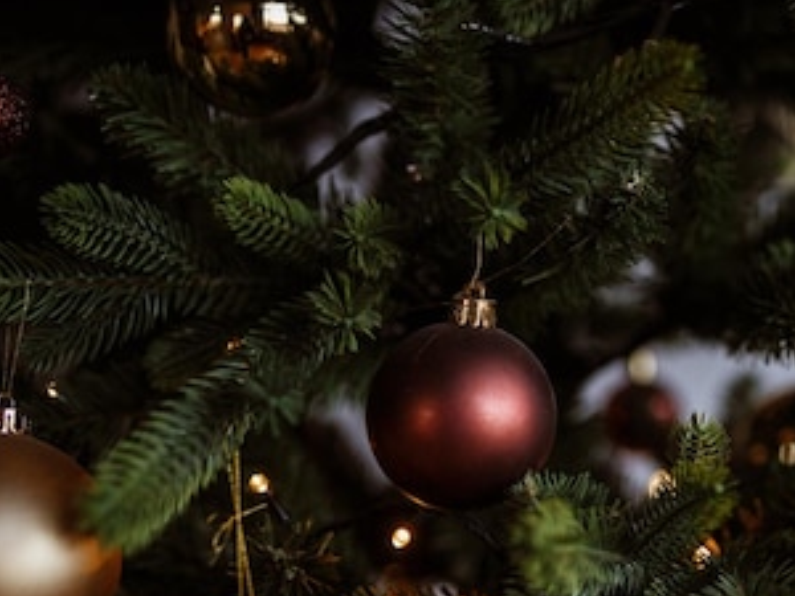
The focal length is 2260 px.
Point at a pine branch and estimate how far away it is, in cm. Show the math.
Location: (221, 411)
Endpoints: (94, 528), (374, 292)
Span in the image = √((374 - 94)² + (528 - 292)²) = 366 px
Physical span ≈ 11.9 cm
Depth = focal length · physical span / span in the image = 2260 · 11.9 / 366 = 73.5 cm
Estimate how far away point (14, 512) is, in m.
0.74
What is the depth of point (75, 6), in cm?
95.8
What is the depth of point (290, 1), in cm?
84.3
